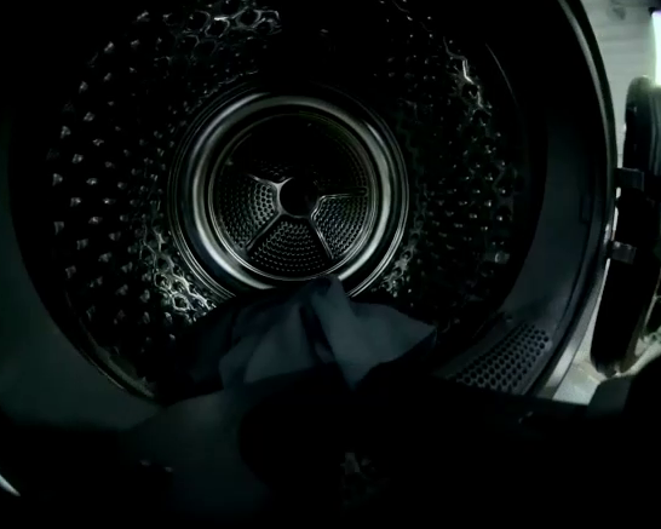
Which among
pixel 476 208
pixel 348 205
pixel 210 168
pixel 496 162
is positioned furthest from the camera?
pixel 348 205

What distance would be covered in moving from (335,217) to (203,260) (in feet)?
1.094

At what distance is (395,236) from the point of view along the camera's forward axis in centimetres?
48.6

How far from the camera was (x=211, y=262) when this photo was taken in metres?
0.390

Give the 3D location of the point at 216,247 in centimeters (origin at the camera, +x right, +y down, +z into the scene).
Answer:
(-26.6, -4.2, 39.6)

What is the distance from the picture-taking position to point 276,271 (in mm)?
469

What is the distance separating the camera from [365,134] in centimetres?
40.9

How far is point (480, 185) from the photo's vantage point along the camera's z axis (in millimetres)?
259

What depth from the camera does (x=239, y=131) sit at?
35.1 centimetres

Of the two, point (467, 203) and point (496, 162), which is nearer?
point (496, 162)

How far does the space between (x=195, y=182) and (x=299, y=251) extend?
290mm

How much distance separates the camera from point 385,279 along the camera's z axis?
49.5 cm

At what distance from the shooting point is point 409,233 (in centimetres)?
46.2

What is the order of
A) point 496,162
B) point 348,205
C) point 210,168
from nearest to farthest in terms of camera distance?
point 496,162
point 210,168
point 348,205

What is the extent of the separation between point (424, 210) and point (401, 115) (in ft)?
0.780

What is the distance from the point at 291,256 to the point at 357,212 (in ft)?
0.688

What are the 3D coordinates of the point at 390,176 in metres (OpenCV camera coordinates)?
(0.155, -0.239, 0.449)

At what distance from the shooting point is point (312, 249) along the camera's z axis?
478 millimetres

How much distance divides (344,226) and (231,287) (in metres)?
0.321

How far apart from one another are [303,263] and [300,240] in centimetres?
6.1

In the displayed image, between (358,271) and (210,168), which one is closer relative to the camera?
(210,168)

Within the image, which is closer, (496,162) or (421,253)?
(496,162)

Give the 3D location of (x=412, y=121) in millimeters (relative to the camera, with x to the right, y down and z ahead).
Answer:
(176, -331, 336)
